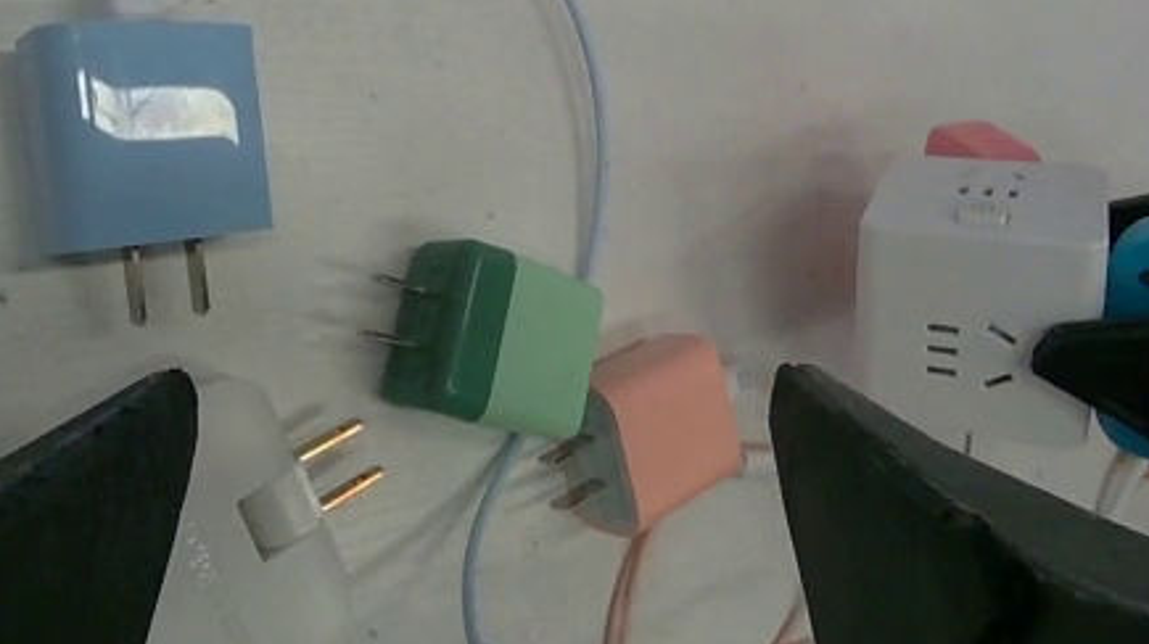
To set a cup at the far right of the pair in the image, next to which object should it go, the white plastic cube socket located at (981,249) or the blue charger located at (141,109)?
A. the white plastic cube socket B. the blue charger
A.
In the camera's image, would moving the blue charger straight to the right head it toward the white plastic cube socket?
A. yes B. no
A.
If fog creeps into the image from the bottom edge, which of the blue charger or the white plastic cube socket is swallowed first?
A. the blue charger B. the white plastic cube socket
B.
